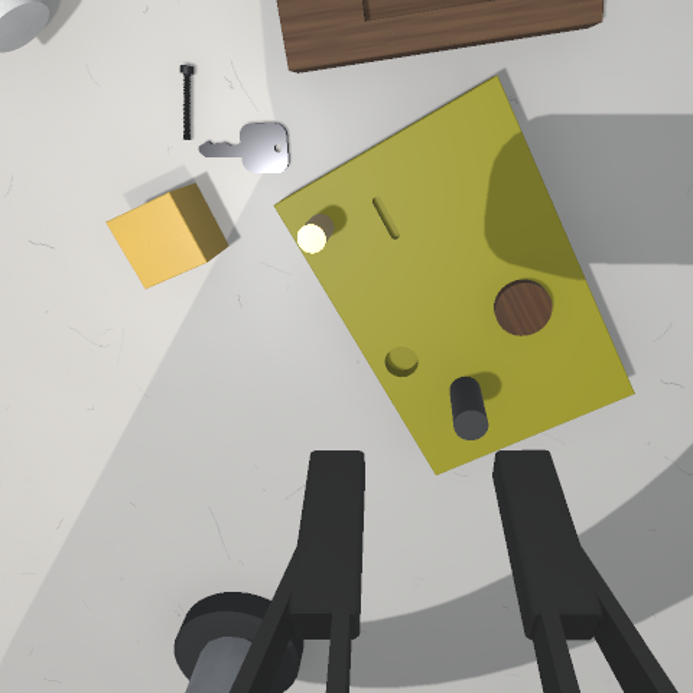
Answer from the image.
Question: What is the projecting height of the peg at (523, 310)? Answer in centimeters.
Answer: 0.6

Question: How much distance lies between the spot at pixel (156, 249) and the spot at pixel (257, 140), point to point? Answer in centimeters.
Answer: 7.2

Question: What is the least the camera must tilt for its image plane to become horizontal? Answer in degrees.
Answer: 24

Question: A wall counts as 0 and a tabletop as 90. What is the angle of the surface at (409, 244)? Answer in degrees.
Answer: 90

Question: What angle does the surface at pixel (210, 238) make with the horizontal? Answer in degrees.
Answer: 90

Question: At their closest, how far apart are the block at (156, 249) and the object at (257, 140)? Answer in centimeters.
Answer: 1.4

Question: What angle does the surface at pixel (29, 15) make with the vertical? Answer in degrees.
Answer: 0

